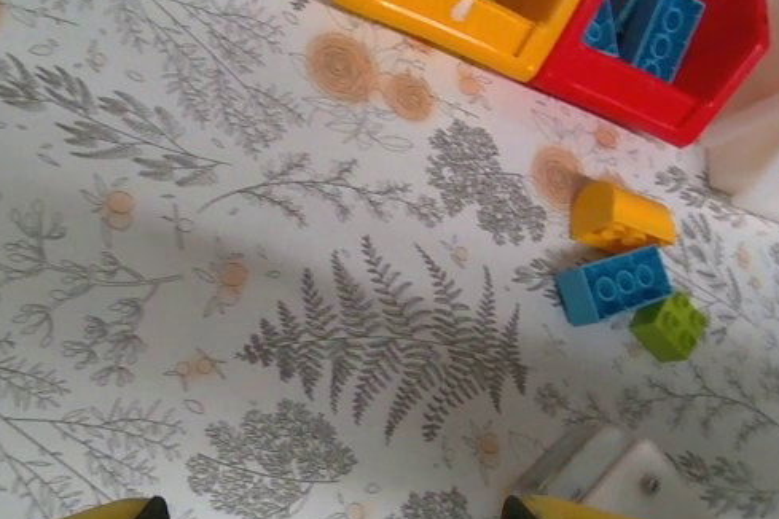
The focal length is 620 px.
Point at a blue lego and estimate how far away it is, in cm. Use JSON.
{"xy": [614, 285], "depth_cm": 34.0}
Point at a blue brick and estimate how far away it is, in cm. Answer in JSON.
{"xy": [666, 18], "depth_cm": 37.6}
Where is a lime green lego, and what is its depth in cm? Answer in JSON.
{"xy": [671, 328], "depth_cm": 35.1}
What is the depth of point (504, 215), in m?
0.349
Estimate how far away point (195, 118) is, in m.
0.289
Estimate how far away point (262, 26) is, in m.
0.313
